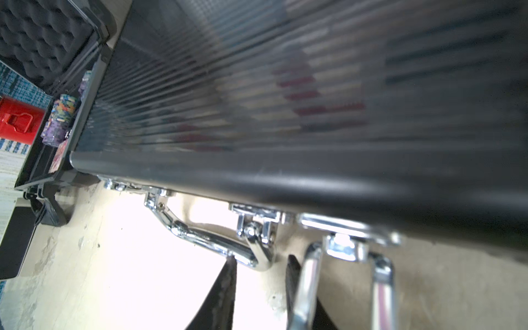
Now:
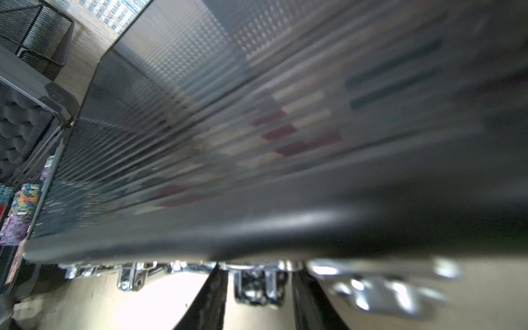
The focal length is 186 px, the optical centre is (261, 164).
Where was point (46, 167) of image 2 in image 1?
[84, 80]
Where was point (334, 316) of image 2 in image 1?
on the gripper
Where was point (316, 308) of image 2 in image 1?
on the gripper
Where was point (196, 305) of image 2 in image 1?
on the gripper
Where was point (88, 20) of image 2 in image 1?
out of view
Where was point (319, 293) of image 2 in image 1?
on the gripper
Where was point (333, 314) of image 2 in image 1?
on the gripper
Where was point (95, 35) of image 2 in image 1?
out of view
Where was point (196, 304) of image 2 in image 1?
on the gripper
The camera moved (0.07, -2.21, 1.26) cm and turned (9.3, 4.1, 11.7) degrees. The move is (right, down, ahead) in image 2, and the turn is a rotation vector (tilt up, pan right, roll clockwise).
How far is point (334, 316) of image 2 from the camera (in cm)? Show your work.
Match in image 1: it moves with the camera, so can't triangulate
Depth by eye ≈ 6.1 cm
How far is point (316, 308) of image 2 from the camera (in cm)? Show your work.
Match in image 1: it moves with the camera, so can't triangulate
Depth by eye ≈ 6.4 cm
